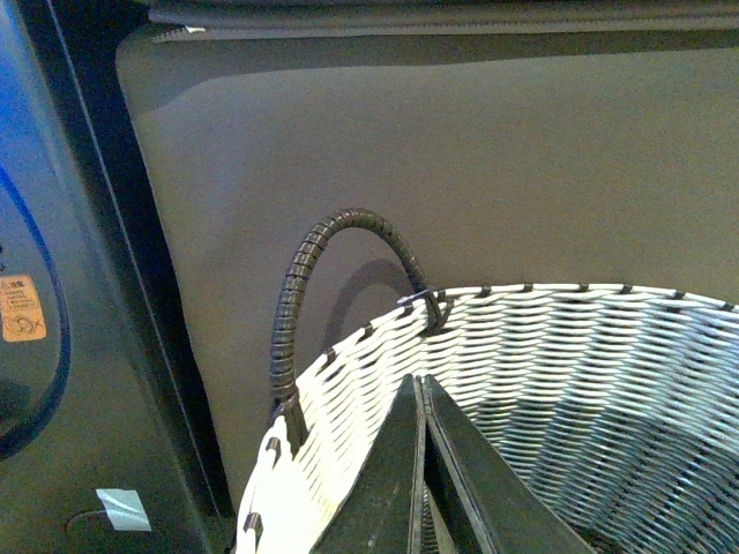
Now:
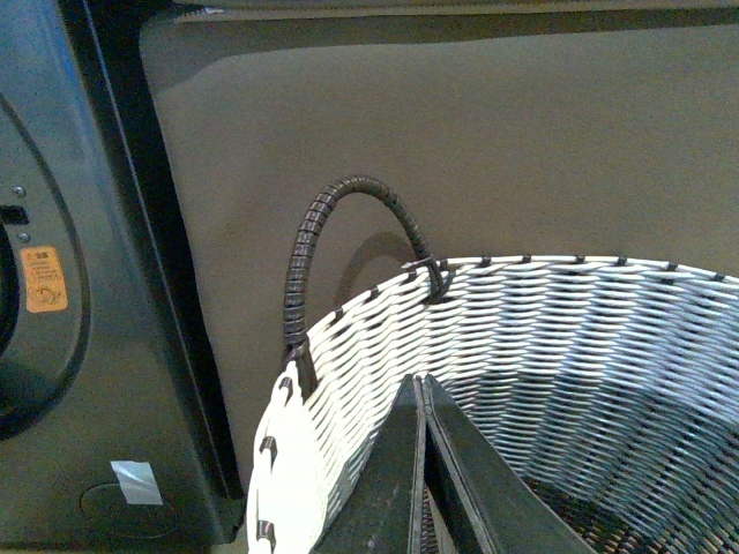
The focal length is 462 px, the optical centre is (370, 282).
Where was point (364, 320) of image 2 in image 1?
[358, 359]
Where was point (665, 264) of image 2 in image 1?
[672, 292]
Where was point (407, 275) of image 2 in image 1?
[403, 309]
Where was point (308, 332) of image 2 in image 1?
[298, 382]
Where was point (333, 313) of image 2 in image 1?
[324, 356]
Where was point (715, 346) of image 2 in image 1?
[722, 376]
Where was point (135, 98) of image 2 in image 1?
[113, 121]
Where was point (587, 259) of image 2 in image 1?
[590, 287]
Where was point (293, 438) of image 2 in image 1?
[283, 499]
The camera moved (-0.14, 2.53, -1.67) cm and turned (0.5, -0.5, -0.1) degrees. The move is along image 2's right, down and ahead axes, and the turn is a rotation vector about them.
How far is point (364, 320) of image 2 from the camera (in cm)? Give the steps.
In image 1: (358, 359)
Lens distortion: small
Corrected for the turn = (358, 359) rotated by (-0.5, 0.5, 0.1) degrees = (362, 363)
Parallax in y = 363 − 320 = 43 px
Pixels from centre = 363 − 282 = 81 px
Depth = (focal length × move down − pixels from centre × move ahead) / parallax = (462 × 2.53 − 81 × (-1.67)) / 43 = (1168.86 − (-135.27)) / 43 = 1304.13 / 43 = 30.3 cm
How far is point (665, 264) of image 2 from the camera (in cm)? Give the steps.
In image 1: (672, 292)
Lens distortion: small
Corrected for the turn = (672, 292) rotated by (-0.5, 0.5, 0.1) degrees = (678, 297)
Parallax in y = 297 − 264 = 33 px
Pixels from centre = 297 − 282 = 15 px
Depth = (focal length × move down − pixels from centre × move ahead) / parallax = (462 × 2.53 − 15 × (-1.67)) / 33 = (1168.86 − (-25.05)) / 33 = 1193.91 / 33 = 36.2 cm
